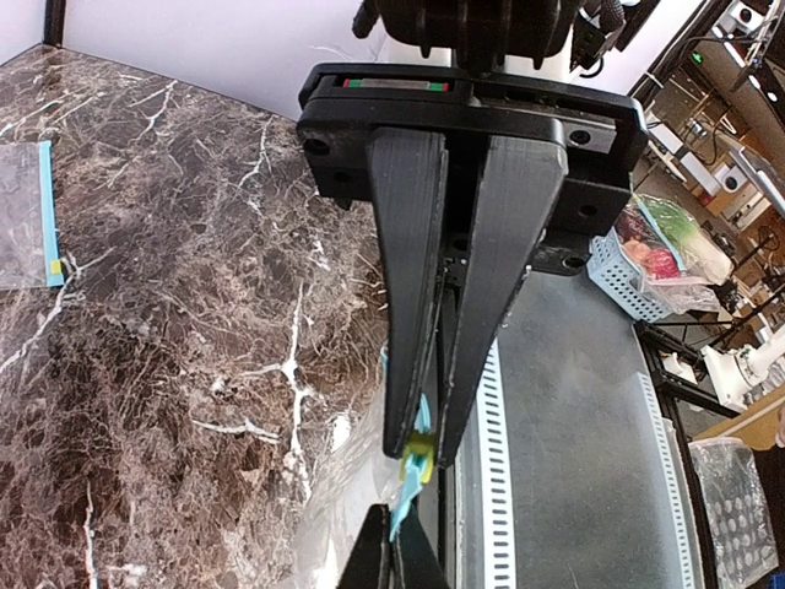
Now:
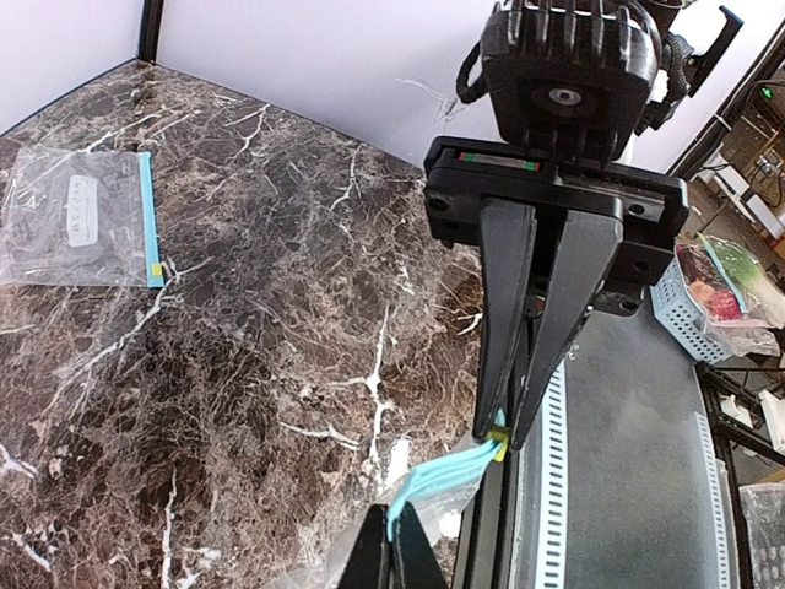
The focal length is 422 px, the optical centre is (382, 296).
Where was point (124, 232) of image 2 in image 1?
[23, 229]
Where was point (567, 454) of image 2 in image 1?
[505, 427]
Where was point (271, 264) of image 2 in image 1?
[176, 249]
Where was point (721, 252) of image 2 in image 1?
[656, 210]
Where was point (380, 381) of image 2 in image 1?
[297, 366]
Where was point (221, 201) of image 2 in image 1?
[123, 187]
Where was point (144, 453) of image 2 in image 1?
[55, 468]
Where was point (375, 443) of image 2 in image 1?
[297, 434]
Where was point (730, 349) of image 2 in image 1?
[669, 307]
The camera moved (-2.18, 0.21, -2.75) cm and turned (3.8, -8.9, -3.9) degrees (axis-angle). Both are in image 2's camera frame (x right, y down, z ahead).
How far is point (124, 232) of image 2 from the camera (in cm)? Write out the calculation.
In image 1: (23, 229)
Lens distortion: too large to triangulate
Depth by eye: about 37.8 cm
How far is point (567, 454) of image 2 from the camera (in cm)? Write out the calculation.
In image 1: (505, 427)
Lens distortion: too large to triangulate
Depth by eye: about 41.9 cm
